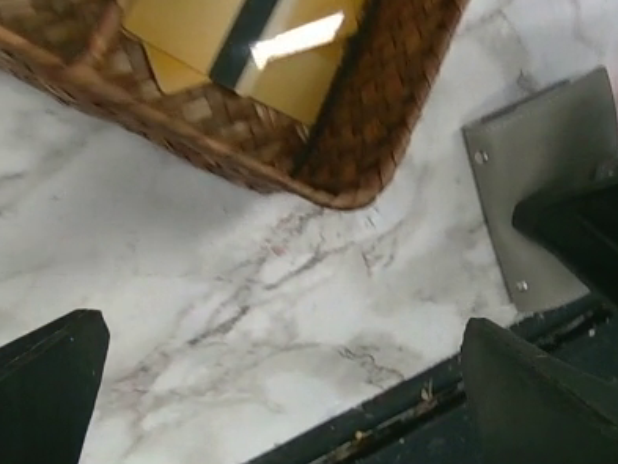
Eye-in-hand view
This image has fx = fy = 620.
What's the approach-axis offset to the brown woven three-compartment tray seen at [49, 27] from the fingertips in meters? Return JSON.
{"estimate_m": 0.123}
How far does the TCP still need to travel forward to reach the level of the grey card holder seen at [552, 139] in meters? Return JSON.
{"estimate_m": 0.159}
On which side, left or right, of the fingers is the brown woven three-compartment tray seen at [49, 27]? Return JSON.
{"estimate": "left"}
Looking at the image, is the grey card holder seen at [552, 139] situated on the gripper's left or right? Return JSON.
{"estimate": "right"}
